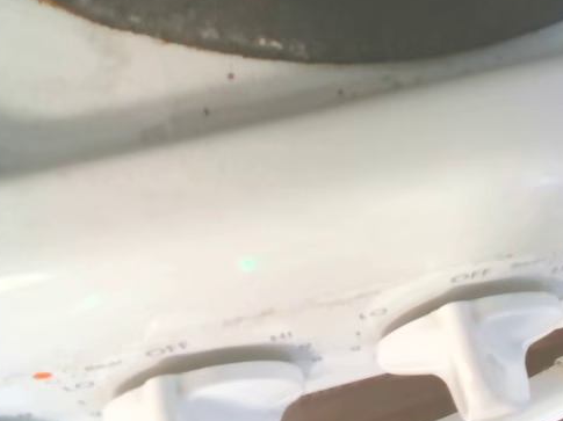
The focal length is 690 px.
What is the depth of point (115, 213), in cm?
12.2
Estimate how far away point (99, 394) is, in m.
0.168
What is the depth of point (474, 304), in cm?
16.2
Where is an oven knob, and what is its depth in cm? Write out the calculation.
Location: (231, 405)
Endpoints: (109, 403), (290, 403)
Span in the image = 290 − 109 = 181 px
Physical span ≈ 4.4 cm
Depth = focal length × physical span ÷ span in the image = 690 × 4.4 ÷ 181 = 16.8 cm
